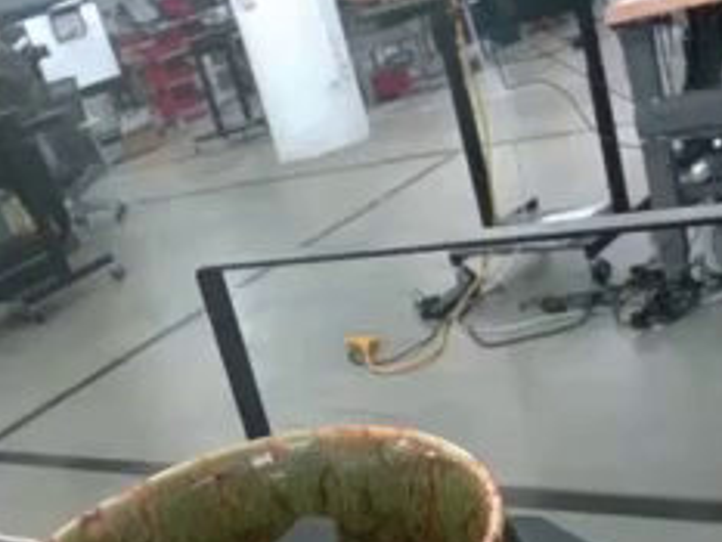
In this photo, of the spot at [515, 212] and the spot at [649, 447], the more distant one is the spot at [515, 212].
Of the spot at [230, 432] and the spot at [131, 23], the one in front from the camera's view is the spot at [230, 432].
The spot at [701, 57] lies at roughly 2.7 meters from the camera.
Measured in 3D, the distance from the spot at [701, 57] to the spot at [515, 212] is 1.0 meters.
